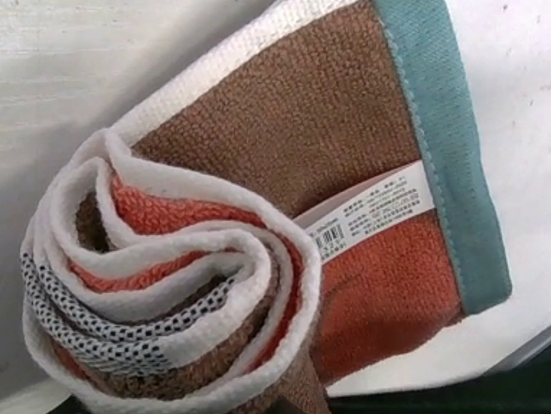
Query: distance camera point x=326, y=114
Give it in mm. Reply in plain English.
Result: About 141 millimetres.
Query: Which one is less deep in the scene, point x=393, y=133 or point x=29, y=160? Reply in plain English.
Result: Point x=29, y=160 is closer.
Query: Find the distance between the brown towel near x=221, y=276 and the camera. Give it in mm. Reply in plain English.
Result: 104 millimetres, roughly.
